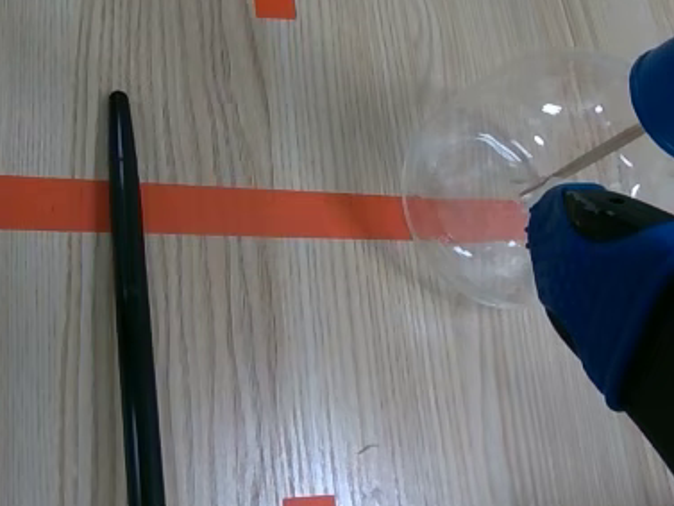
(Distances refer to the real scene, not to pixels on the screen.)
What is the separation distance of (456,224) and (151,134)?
126mm

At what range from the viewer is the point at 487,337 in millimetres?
303

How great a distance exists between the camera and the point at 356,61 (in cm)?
31.4

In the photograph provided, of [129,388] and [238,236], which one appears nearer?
[129,388]

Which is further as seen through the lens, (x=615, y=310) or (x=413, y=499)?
(x=413, y=499)

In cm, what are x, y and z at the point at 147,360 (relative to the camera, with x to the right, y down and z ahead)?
(-6.5, 3.6, 24.1)

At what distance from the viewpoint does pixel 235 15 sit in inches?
11.61

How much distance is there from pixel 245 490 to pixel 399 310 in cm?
9.2

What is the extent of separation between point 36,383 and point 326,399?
10.3 cm

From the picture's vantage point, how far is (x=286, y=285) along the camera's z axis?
273 mm

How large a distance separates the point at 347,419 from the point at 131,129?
0.14 m

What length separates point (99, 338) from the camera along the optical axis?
24.1cm

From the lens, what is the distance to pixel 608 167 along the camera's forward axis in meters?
0.23

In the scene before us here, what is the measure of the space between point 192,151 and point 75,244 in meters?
0.06

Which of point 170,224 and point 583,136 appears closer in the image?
point 583,136

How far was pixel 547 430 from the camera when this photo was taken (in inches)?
11.94

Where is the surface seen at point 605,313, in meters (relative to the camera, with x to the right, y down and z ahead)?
(0.034, 0.008, 0.091)

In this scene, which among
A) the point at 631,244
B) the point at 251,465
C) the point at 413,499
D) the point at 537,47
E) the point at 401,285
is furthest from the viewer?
the point at 537,47

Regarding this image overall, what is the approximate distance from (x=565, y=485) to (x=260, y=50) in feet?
0.73

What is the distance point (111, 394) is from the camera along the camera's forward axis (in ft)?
0.78

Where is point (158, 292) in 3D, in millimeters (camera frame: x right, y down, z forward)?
(-65, 14, 253)

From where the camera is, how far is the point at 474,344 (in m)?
0.30

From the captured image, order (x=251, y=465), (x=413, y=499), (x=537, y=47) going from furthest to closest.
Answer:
(x=537, y=47), (x=413, y=499), (x=251, y=465)
